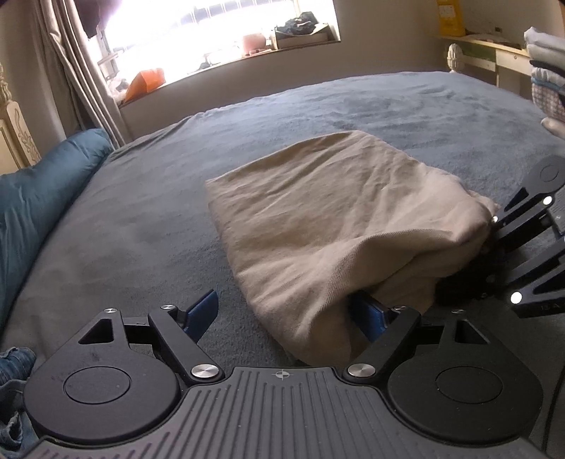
Ranking the point at (159, 294) and the point at (482, 245) by distance from the camera, which comes out farther?
Answer: The point at (159, 294).
From this vantage point, how far off is the point at (97, 276)?
Answer: 0.283 meters.
which one closer to camera, the point at (307, 301) or the point at (341, 220)?
Answer: The point at (307, 301).
